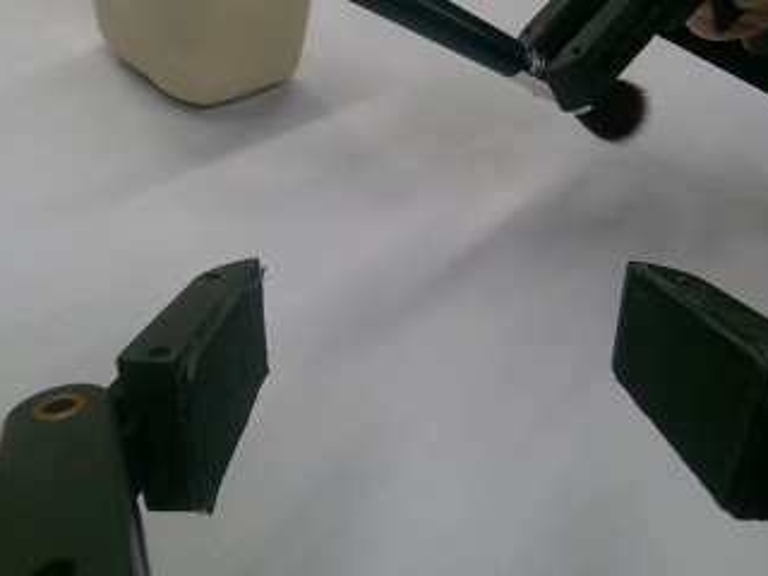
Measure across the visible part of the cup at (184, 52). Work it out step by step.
Real size ≈ 9.0 cm
Edges: (114, 52), (301, 52)
Size in the image = 301 - 114 = 187 px
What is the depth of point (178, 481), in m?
0.07
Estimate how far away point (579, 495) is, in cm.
18.1
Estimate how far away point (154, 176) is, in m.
0.22
